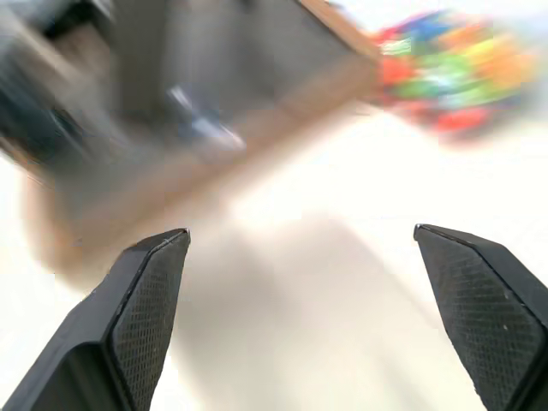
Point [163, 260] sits 8 cm from the camera.
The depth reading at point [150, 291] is 7 cm.
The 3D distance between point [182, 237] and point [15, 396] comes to 5 cm.
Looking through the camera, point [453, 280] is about 8 cm away.
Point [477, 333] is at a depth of 7 cm.
